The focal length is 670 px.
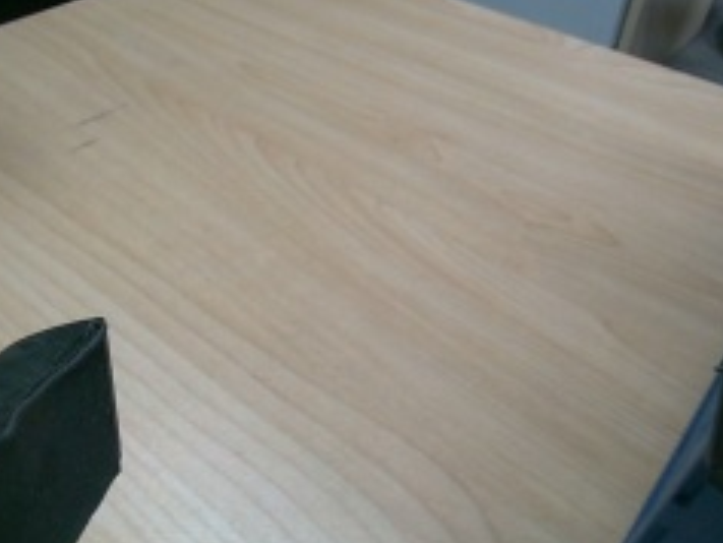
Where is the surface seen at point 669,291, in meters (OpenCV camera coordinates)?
(0.130, 0.009, 0.281)

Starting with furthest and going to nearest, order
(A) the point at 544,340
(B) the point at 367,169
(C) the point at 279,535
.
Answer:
(B) the point at 367,169 → (A) the point at 544,340 → (C) the point at 279,535

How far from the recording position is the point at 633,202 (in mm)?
326

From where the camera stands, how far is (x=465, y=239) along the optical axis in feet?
0.989

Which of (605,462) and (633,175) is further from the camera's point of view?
(633,175)

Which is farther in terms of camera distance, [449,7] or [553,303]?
[449,7]

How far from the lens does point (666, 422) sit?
0.760 feet

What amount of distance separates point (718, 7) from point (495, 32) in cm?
176.7

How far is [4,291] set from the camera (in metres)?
0.270

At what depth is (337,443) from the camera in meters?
0.221

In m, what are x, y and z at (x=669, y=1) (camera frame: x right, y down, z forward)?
(0.687, -0.601, 1.506)

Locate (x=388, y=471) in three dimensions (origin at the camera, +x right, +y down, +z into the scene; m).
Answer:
(0.009, 0.065, 0.214)

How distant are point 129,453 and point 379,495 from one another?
84mm

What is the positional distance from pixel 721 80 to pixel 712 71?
45 mm

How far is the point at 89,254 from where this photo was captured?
28.7 centimetres

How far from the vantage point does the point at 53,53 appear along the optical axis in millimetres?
426

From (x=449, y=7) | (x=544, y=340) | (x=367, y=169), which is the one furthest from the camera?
(x=449, y=7)

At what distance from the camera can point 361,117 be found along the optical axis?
0.378m

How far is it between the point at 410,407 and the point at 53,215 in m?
0.191

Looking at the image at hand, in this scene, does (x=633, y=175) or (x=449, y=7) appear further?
(x=449, y=7)

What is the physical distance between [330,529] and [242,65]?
1.017 feet

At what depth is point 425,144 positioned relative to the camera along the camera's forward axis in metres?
0.359

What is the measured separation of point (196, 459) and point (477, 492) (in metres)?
0.092
